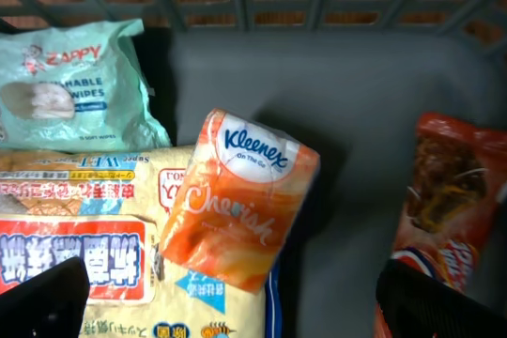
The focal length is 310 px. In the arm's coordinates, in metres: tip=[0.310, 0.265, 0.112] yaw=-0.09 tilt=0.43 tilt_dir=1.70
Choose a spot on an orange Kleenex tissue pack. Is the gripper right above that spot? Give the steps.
Orange Kleenex tissue pack: at (253, 169)
Going straight down, the gripper lands at: (238, 241)
Error right in the picture ≈ 0.006 m
Error up in the picture ≈ 0.033 m
Picture right, in the arm's axes = (cos(yaw), sin(yaw)) = (cos(-0.09), sin(-0.09)) = (0.996, -0.090)
Picture up, in the arm's axes = (-sin(yaw), cos(yaw)) = (0.090, 0.996)
Move = error right * picture right + error up * picture up = 0.006 * (0.996, -0.090) + 0.033 * (0.090, 0.996) = (0.009, 0.032) m
Goal = tip + move = (0.310, 0.265) + (0.009, 0.032) = (0.319, 0.297) m
Distance to move = sqrt(0.009^2 + 0.032^2) = 0.033 m
Lined up (within 0.02 m)? 0.033 >= 0.02, so no
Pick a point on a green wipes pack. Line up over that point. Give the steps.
Green wipes pack: at (51, 83)
Going straight down, the gripper lands at: (238, 241)
Error right in the picture ≈ -0.103 m
Error up in the picture ≈ 0.076 m
Picture right, in the arm's axes = (cos(yaw), sin(yaw)) = (cos(-0.09), sin(-0.09)) = (0.996, -0.090)
Picture up, in the arm's axes = (-sin(yaw), cos(yaw)) = (0.090, 0.996)
Move = error right * picture right + error up * picture up = -0.103 * (0.996, -0.090) + 0.076 * (0.090, 0.996) = (-0.096, 0.085) m
Goal = tip + move = (0.310, 0.265) + (-0.096, 0.085) = (0.214, 0.350) m
Distance to move = sqrt((-0.096)^2 + 0.085^2) = 0.128 m
Lined up before the move (within 0.02 m)? 0.128 >= 0.02, so no
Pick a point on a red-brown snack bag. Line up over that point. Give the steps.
Red-brown snack bag: at (471, 160)
Going straight down, the gripper lands at: (238, 241)
Error right in the picture ≈ 0.115 m
Error up in the picture ≈ 0.037 m
Picture right, in the arm's axes = (cos(yaw), sin(yaw)) = (cos(-0.09), sin(-0.09)) = (0.996, -0.090)
Picture up, in the arm's axes = (-sin(yaw), cos(yaw)) = (0.090, 0.996)
Move = error right * picture right + error up * picture up = 0.115 * (0.996, -0.090) + 0.037 * (0.090, 0.996) = (0.118, 0.027) m
Goal = tip + move = (0.310, 0.265) + (0.118, 0.027) = (0.428, 0.292) m
Distance to move = sqrt(0.118^2 + 0.027^2) = 0.121 m
Lined up before the move (within 0.02 m)? 0.121 >= 0.02, so no
